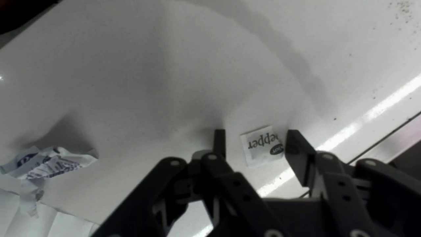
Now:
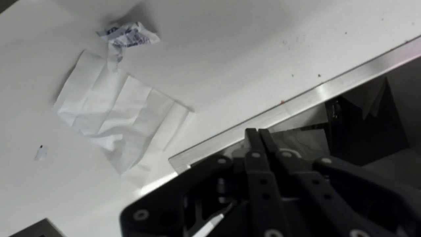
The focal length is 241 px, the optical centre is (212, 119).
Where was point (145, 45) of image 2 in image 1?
[76, 170]
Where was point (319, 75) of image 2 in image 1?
hidden
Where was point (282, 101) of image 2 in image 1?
hidden
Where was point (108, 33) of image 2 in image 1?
[18, 164]
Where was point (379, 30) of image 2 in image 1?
[375, 110]
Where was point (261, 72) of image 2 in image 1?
hidden
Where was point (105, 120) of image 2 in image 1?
out of view
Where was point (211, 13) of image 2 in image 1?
[163, 117]
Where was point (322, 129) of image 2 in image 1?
hidden
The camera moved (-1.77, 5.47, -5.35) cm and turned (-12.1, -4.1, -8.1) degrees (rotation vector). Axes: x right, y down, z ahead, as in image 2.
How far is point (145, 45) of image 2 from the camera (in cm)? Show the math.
Match in image 1: (76, 170)
Lens distortion: small
Corrected for the turn = (76, 170) rotated by (12.1, 4.1, 8.1) degrees = (98, 100)
Parallax in y = 100 − 45 = 55 px
Pixels from centre = 100 − 119 = -19 px
Depth = (focal length × move down − pixels from centre × move ahead) ÷ parallax = (241 × 5.47 − (-19) × (-5.35)) ÷ 55 = (1318.27 − 101.65) ÷ 55 = 1216.62 ÷ 55 = 22.1 cm
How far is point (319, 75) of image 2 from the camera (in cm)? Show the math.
Match in image 1: hidden, so can't triangulate
Depth ≈ 23.0 cm
